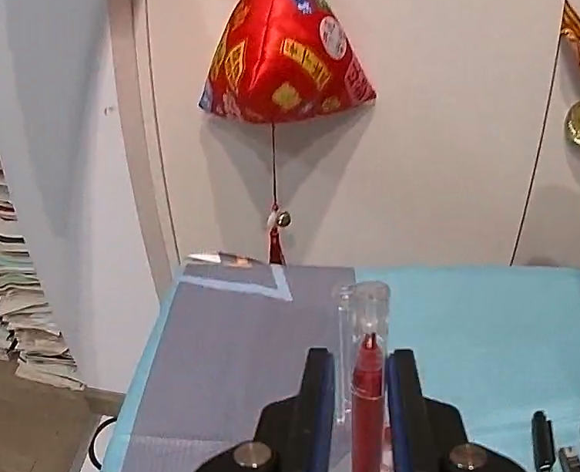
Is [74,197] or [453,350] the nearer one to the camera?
[453,350]

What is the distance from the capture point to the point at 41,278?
72.9 centimetres

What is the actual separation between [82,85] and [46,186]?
171 millimetres

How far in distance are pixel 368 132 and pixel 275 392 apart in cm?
37.3

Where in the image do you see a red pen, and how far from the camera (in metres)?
(367,459), 0.124 metres

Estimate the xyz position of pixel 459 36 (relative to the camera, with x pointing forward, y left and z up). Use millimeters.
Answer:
(505, -196, 242)

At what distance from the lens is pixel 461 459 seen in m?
0.072

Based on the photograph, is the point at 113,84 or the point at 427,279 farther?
the point at 113,84

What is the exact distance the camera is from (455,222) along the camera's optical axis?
644 mm

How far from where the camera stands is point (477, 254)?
0.668m

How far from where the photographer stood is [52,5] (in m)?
0.480

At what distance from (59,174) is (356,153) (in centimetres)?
41.6

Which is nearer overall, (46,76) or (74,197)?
(46,76)

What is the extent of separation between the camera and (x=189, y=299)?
0.424 metres

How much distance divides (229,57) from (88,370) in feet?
2.265

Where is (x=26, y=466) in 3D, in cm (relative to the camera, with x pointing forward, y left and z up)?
(78.7, 56.9, -46.3)

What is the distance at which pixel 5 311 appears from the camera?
2.976 feet

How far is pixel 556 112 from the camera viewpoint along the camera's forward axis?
533mm
